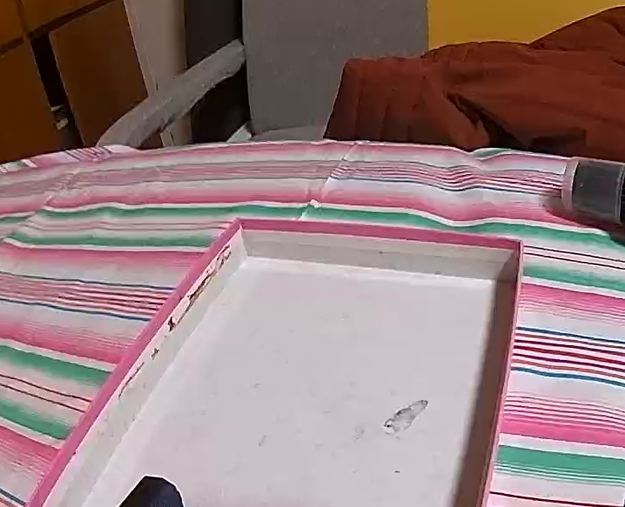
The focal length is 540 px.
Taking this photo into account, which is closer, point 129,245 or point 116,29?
point 129,245

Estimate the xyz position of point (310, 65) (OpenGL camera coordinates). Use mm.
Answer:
(-15, 402, -1099)

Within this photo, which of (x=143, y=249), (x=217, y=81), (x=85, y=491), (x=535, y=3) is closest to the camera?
(x=85, y=491)

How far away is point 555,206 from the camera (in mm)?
377

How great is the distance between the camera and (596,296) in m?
0.29

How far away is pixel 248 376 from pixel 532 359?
15.9 cm

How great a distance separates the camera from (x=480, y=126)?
48.0 centimetres

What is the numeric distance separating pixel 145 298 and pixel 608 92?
0.43 metres

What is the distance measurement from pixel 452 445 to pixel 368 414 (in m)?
0.05

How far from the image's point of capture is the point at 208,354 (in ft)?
1.05

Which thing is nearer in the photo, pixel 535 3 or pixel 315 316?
pixel 315 316

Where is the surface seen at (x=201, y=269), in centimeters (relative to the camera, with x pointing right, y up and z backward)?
(-7.6, -1.0, -36.0)

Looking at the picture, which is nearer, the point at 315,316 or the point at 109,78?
the point at 315,316

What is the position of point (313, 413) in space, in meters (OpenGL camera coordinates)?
(0.000, -0.082, -0.267)

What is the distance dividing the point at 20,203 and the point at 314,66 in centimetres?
66.9

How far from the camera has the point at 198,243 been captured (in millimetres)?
435

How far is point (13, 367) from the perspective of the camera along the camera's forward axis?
368 millimetres

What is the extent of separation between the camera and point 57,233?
1.762ft

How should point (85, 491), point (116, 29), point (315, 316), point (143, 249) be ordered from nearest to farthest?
point (85, 491)
point (315, 316)
point (143, 249)
point (116, 29)

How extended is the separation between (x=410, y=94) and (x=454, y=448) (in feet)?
1.21

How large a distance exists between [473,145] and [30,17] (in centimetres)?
105.7

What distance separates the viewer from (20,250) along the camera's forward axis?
0.53 meters

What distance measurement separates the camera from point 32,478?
27.1 cm
